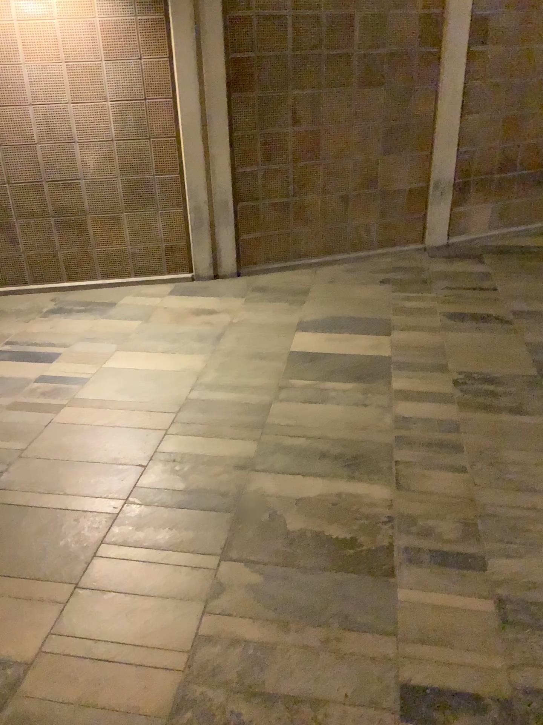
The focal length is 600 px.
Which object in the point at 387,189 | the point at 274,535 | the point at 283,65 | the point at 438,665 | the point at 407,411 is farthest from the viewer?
the point at 387,189

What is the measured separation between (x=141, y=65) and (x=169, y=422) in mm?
2588

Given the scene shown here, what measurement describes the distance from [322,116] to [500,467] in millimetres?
3087

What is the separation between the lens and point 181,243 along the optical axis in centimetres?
465

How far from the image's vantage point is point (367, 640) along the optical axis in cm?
178

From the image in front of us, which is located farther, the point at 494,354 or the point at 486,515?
the point at 494,354

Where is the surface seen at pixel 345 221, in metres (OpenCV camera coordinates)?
(0.62, -1.10, 4.96)

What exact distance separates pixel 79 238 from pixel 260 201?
141 centimetres

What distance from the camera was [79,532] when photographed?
2240 millimetres

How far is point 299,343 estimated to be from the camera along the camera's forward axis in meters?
3.68

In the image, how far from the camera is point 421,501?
92.0 inches

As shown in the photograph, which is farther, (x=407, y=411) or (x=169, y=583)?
(x=407, y=411)

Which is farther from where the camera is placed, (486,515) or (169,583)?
(486,515)

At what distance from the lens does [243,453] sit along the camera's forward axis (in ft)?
8.76

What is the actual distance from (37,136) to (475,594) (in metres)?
3.92

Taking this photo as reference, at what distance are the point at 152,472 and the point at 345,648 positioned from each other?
3.73ft

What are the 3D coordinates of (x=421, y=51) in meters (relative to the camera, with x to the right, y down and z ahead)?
(1.15, -2.31, 4.57)

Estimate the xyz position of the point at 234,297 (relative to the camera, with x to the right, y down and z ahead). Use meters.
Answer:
(-0.26, -0.42, 4.41)

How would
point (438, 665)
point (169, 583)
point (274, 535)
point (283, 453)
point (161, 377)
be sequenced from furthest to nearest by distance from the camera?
point (161, 377) → point (283, 453) → point (274, 535) → point (169, 583) → point (438, 665)

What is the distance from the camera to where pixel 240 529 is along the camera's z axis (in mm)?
2227

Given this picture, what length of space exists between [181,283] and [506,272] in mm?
2539

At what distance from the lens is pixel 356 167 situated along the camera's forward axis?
4.77 metres

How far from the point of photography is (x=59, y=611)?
1.91 meters
